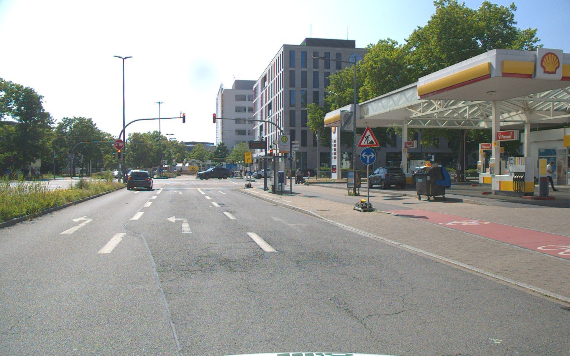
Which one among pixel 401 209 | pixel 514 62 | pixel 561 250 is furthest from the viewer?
pixel 514 62

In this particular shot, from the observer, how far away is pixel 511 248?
966 centimetres

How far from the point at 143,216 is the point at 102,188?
50.1 ft

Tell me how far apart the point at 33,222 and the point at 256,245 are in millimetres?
7683

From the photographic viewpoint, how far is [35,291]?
603cm

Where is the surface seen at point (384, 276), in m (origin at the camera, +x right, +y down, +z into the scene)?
(1.43, 1.47, 7.26)

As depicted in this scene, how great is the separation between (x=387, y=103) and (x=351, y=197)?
8535 mm

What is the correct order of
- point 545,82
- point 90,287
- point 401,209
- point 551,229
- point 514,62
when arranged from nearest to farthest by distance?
point 90,287, point 551,229, point 401,209, point 514,62, point 545,82

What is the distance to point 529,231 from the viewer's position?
11.5m

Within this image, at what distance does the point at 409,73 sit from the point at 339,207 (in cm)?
3659

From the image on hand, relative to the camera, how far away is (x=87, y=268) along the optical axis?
24.3ft

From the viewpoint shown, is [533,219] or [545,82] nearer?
[533,219]

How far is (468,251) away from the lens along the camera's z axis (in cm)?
952

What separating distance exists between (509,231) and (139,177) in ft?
97.7

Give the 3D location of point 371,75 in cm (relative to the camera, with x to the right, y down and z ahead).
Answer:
(910, -1058, 5315)

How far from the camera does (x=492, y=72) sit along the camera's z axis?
19683 mm

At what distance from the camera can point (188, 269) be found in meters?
7.58

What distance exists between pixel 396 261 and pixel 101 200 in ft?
65.8

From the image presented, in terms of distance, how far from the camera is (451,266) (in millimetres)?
8136

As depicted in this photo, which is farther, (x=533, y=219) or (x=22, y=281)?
(x=533, y=219)

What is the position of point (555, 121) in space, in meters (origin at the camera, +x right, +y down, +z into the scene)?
(22.07, -4.26, 39.89)

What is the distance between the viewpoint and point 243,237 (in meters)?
11.4

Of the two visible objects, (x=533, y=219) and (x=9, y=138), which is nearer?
(x=533, y=219)
